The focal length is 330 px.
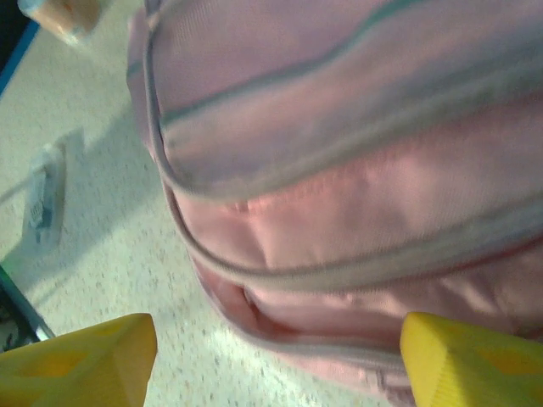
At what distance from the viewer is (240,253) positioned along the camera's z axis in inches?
5.39

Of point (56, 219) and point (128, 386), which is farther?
point (56, 219)

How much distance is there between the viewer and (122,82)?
39.0 cm

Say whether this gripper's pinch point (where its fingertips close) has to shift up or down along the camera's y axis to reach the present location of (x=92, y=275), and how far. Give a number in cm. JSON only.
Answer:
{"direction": "down", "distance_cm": 3.4}

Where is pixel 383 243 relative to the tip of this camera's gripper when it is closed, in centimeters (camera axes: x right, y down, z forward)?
(3.6, -2.2, 2.0)

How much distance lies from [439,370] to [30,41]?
711 mm

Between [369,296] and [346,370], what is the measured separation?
0.159 ft

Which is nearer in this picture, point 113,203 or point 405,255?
point 405,255

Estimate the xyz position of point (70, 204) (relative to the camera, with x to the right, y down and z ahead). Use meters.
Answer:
(-0.229, -0.002, 0.373)

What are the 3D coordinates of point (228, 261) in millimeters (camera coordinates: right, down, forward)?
(-18, 23, 139)

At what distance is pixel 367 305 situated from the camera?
0.13m

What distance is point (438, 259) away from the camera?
0.356ft

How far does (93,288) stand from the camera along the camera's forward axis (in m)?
0.32

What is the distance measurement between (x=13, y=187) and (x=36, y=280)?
15.3 centimetres

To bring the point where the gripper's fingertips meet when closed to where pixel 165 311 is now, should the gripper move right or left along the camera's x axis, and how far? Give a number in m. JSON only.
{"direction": "left", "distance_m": 0.092}

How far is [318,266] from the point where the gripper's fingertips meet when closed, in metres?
0.03

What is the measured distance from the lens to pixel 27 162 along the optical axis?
0.44 m

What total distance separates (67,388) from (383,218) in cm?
9.7

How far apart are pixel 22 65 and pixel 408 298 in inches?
25.73

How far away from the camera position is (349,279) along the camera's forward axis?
4.59 inches

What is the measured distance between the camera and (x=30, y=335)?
34.3cm

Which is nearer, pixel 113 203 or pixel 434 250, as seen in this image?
pixel 434 250

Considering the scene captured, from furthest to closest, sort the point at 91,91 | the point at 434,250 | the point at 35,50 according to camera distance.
the point at 35,50, the point at 91,91, the point at 434,250

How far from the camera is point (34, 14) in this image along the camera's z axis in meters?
0.42

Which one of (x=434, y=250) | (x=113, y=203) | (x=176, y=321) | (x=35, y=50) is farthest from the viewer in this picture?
(x=35, y=50)

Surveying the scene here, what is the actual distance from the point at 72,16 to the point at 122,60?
11.3cm

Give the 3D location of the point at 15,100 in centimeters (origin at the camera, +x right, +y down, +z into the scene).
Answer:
(-39.2, -16.2, 50.0)
